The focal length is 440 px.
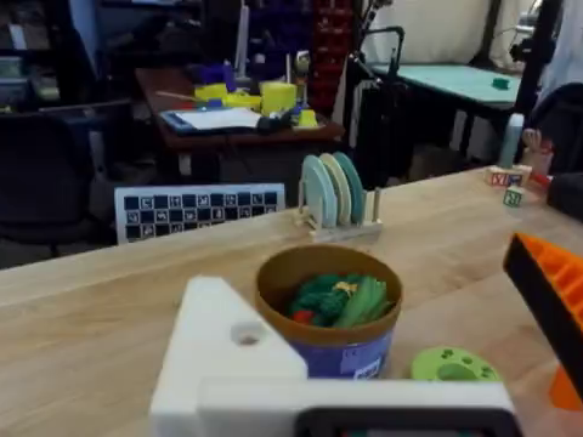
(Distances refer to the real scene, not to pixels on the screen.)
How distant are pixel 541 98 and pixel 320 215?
131.3 cm

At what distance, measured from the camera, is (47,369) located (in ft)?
1.43

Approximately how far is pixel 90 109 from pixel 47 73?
0.79m

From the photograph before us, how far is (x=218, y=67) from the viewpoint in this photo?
2.22 metres

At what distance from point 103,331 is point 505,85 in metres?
2.19

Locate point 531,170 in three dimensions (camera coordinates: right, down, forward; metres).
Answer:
(0.526, -0.105, 0.953)

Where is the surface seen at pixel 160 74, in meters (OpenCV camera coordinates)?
(-0.733, -0.810, 2.526)

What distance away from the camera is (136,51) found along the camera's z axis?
11.981 feet

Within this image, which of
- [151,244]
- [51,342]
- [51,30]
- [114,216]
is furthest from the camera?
[51,30]

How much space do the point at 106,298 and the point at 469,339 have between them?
1.403ft

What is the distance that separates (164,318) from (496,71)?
265.1 centimetres

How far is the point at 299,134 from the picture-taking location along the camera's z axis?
1.64 metres

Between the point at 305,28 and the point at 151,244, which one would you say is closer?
the point at 151,244

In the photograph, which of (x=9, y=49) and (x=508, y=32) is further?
(x=9, y=49)

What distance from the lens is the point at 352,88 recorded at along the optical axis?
3.20m

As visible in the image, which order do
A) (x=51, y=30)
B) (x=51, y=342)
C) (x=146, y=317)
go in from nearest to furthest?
(x=51, y=342)
(x=146, y=317)
(x=51, y=30)

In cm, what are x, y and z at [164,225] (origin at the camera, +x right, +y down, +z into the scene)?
(-46.6, 2.5, 164.5)

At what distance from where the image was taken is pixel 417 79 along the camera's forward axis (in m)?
2.23

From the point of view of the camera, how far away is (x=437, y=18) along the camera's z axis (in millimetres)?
2619

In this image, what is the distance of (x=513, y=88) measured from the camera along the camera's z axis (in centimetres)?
207.1

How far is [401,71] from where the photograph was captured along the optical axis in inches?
98.54

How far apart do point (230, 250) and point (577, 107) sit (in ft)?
4.81

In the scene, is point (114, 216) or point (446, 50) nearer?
point (114, 216)
